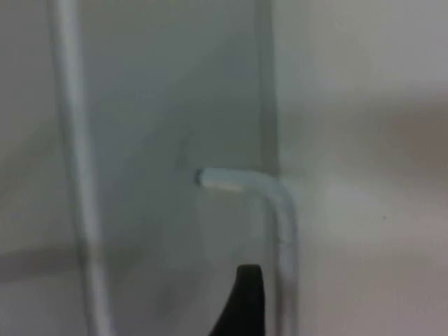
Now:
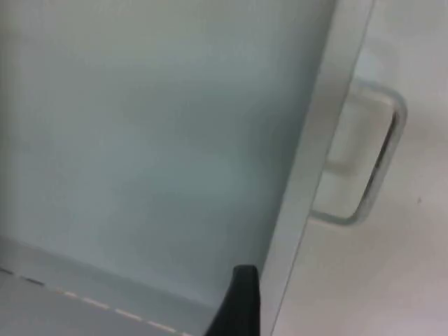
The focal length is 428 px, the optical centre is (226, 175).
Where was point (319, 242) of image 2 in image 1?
out of view
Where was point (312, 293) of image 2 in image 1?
out of view
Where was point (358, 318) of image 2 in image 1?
out of view
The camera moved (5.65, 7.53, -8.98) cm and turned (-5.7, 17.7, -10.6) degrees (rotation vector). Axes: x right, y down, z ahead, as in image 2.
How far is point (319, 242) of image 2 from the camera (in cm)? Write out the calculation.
Match in image 1: out of view, so can't triangulate
Estimated depth ≈ 25.0 cm
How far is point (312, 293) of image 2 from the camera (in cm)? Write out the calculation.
Match in image 1: out of view, so can't triangulate
Estimated depth ≈ 26.0 cm
